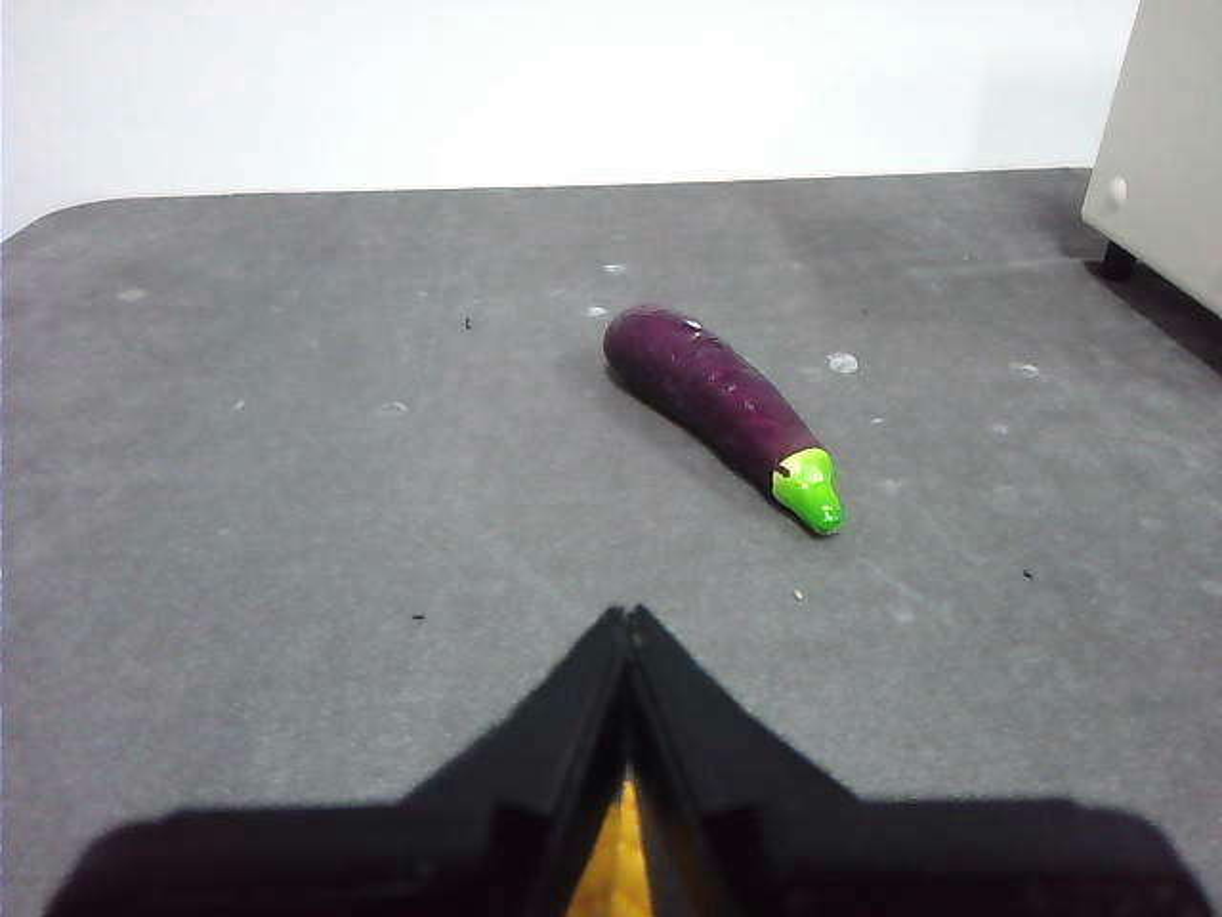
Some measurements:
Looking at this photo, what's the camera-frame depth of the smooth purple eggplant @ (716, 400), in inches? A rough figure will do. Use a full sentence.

Relative to the camera, the smooth purple eggplant @ (716, 400) sits at a depth of 14 in.

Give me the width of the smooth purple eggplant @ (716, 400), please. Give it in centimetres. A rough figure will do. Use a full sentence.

Side to side, the width of the smooth purple eggplant @ (716, 400) is about 4 cm.

